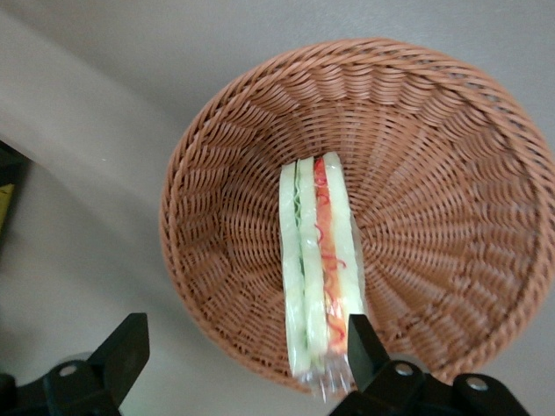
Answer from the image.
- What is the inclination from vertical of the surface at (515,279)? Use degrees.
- 28°.
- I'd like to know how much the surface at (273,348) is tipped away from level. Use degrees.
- 55°.
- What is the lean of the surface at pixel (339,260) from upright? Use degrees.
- 43°.
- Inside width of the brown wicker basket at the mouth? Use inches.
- 10.6 inches.
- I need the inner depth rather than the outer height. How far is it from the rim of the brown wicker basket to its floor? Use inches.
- 1.6 inches.
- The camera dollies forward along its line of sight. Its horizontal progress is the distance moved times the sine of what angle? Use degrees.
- 21°.
